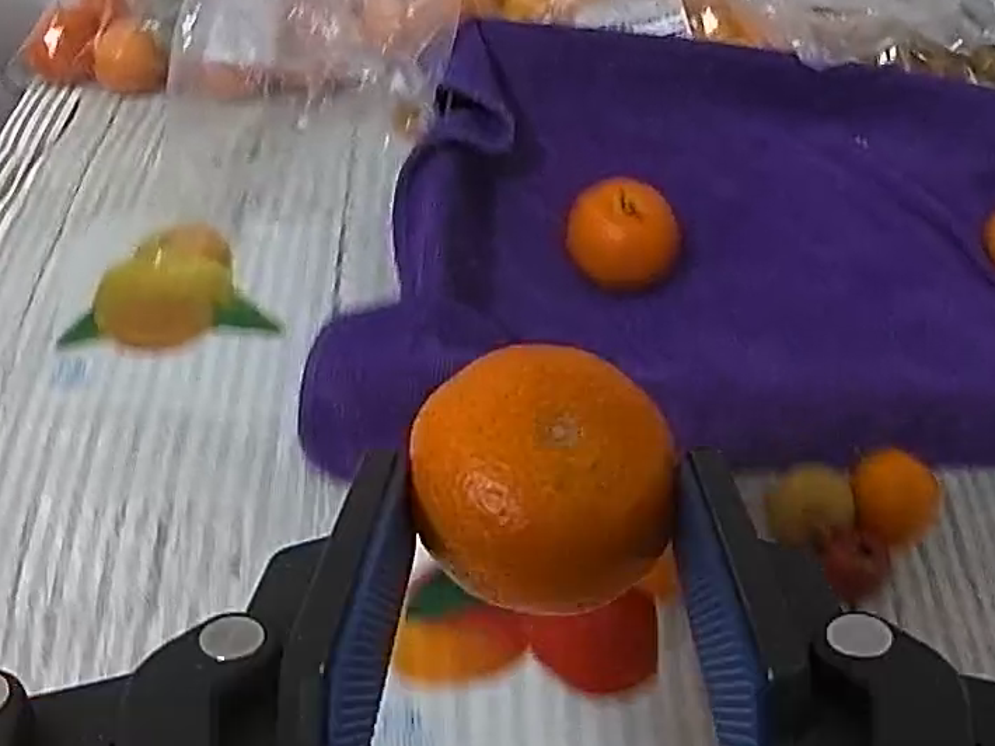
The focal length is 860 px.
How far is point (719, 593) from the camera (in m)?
0.09
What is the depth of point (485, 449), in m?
0.11
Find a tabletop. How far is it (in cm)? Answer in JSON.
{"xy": [24, 546], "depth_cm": 22.7}
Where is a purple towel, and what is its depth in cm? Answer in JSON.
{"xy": [781, 265], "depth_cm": 34.9}
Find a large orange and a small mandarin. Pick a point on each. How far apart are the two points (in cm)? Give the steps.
Large orange: at (543, 478), depth ≈ 10.9 cm
Small mandarin: at (622, 233), depth ≈ 31.0 cm
Gap across the image ≈ 4.6 cm
Depth gap = 31.0 - 10.9 = 20.1 cm
Distance = sqrt(gap across the image^2 + depth gap^2) = sqrt(4.6^2 + 20.1^2) = 20.6 cm
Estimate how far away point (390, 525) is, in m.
0.10
